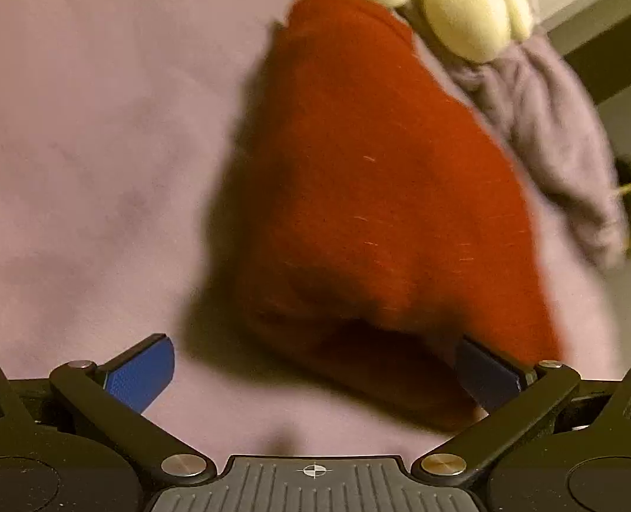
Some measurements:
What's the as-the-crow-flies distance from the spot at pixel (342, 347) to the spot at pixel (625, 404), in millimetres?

137 millimetres.

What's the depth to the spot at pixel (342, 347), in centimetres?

19.7 centimetres.

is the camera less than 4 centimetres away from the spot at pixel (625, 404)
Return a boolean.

False

